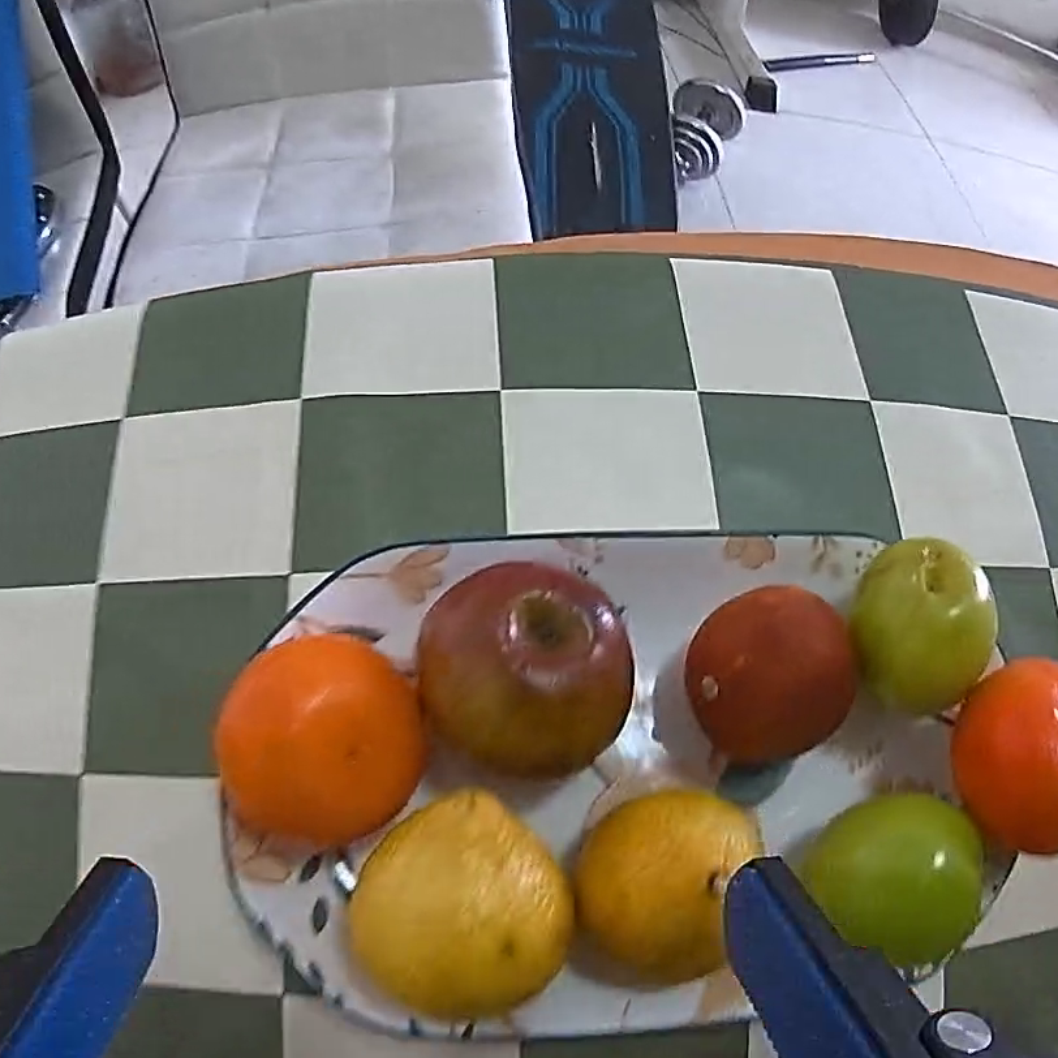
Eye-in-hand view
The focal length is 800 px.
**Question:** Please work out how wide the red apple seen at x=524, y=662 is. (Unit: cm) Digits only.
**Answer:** 6.0

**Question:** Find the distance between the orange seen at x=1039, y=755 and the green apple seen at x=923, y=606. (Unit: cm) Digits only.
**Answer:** 5.8

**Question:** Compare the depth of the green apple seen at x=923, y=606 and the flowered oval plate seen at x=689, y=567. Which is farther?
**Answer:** flowered oval plate

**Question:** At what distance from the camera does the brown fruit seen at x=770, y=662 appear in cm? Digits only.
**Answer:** 21.6

